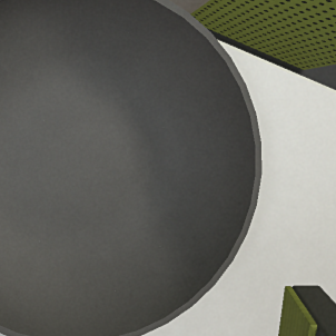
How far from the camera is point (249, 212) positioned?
0.705ft

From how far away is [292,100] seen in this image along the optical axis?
10.10 inches

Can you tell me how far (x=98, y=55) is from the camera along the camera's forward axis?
219 mm

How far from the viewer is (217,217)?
227 mm

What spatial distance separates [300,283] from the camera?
26.9 cm

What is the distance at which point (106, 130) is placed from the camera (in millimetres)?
229

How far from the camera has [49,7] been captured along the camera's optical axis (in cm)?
19.6

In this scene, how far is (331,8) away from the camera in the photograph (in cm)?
66.2

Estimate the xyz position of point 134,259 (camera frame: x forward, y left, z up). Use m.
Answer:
(0.232, 0.017, -0.045)

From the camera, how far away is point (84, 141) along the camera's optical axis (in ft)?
0.74

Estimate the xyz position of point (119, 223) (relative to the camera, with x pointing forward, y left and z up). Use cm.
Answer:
(23.5, 2.4, -2.8)
